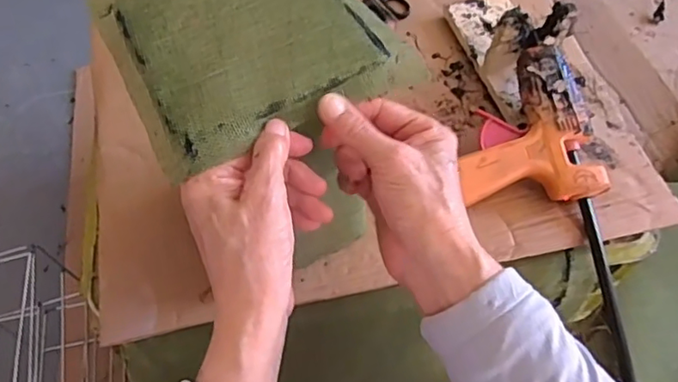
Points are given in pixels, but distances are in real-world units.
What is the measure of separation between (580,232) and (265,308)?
14.63 inches

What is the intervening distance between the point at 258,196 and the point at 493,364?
14.4 centimetres

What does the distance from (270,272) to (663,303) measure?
689mm

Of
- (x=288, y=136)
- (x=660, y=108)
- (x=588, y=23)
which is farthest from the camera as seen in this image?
(x=588, y=23)

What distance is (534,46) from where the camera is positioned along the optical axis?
59.8 centimetres

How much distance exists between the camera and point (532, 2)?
722mm

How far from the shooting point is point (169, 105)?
13.00 inches

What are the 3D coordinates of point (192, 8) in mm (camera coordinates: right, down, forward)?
(-99, -123, 367)

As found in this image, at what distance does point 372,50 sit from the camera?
35.3 cm

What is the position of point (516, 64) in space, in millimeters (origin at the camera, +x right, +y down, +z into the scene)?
(187, -136, 617)

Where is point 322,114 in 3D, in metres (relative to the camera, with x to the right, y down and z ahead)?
(-0.010, -0.046, 0.337)

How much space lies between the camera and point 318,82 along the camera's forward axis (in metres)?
0.340

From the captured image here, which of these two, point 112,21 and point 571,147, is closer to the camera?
point 112,21

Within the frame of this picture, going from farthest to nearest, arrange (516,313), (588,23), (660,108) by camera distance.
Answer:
1. (588,23)
2. (660,108)
3. (516,313)

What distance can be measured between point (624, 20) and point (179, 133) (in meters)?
1.132

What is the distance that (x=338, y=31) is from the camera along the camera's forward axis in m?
0.358

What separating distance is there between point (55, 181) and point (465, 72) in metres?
0.716

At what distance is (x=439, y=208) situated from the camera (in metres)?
0.315

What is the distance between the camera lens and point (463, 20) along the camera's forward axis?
0.680 m

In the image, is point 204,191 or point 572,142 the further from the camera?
point 572,142

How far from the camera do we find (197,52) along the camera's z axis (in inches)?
13.74

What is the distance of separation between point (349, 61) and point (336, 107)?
0.034 m

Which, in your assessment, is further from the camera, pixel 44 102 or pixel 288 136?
pixel 44 102
